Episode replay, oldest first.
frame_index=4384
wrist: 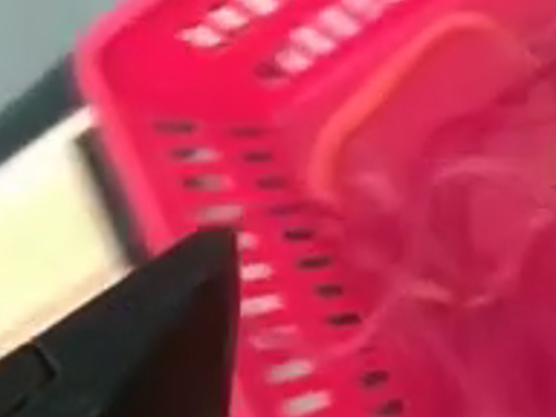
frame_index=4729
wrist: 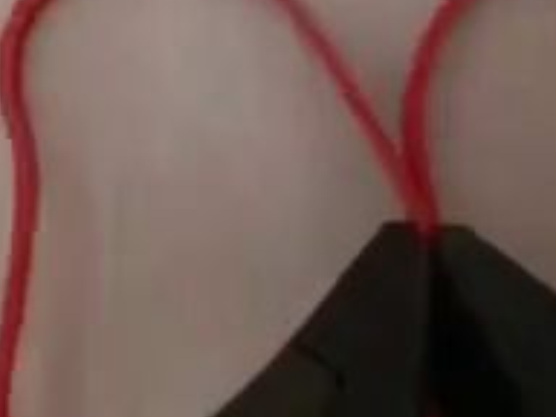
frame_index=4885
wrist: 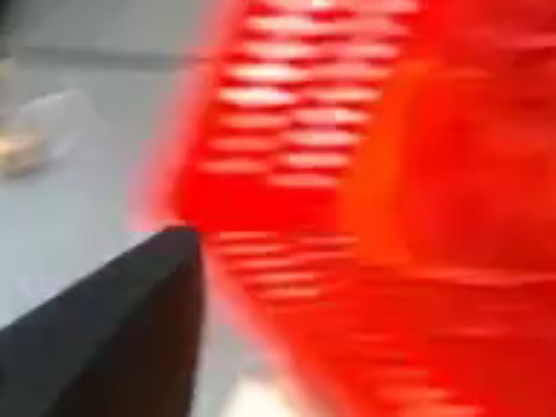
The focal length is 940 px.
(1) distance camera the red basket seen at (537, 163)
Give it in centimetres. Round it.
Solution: 24 centimeters
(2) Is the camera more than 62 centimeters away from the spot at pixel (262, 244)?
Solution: no
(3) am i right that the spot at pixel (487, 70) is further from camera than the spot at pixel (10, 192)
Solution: no
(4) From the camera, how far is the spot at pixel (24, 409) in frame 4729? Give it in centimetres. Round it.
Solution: 12 centimeters
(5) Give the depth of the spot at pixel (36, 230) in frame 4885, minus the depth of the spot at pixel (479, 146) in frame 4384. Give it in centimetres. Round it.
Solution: 208 centimeters
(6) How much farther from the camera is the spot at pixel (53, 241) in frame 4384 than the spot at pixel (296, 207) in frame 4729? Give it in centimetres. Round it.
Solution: 31 centimeters
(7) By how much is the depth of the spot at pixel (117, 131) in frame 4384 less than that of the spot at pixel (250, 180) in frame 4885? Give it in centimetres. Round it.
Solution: 8 centimeters
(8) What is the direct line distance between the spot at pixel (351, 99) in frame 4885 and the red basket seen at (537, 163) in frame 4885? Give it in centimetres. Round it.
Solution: 6 centimeters
